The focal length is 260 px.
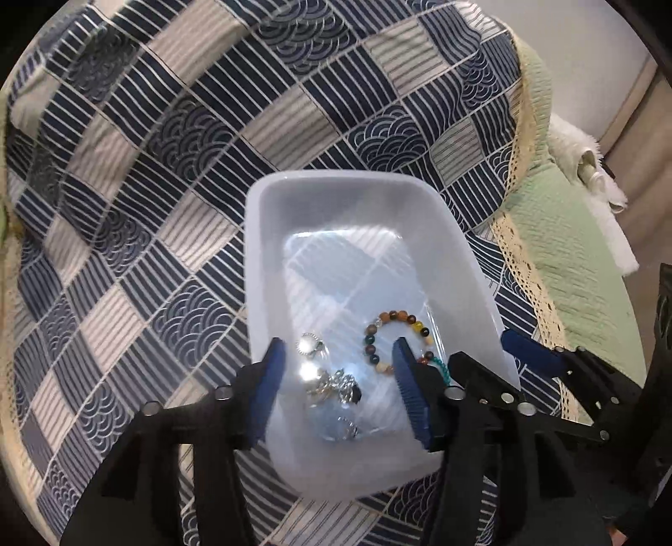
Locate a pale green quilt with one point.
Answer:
[580,234]

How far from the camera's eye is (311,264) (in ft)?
0.90

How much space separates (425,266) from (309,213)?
5.68 inches

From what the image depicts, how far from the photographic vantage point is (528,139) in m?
0.23

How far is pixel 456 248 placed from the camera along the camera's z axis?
0.792 ft

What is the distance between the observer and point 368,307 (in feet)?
0.86

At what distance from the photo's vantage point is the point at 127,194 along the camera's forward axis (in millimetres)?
197

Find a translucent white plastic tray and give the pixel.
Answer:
[268,234]

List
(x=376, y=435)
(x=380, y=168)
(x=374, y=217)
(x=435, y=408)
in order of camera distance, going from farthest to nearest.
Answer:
1. (x=374, y=217)
2. (x=380, y=168)
3. (x=376, y=435)
4. (x=435, y=408)

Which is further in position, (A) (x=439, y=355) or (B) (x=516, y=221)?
(B) (x=516, y=221)

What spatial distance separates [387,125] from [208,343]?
27.8 cm

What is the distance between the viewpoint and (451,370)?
13.5cm

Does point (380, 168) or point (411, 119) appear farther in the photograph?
point (380, 168)

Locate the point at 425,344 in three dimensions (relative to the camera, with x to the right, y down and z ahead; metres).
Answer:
(0.094, 0.068, 0.252)

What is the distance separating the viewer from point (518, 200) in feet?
1.02

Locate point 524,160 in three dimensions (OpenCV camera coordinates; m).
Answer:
(0.250, -0.157, 0.247)

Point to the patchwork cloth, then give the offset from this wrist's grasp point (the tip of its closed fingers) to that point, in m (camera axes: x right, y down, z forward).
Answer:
(167, 168), offset (-0.166, -0.144, 0.069)

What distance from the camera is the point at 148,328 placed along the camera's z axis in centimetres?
20.6

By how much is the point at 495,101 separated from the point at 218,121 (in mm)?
320

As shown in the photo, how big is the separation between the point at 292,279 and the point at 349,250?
0.242 ft
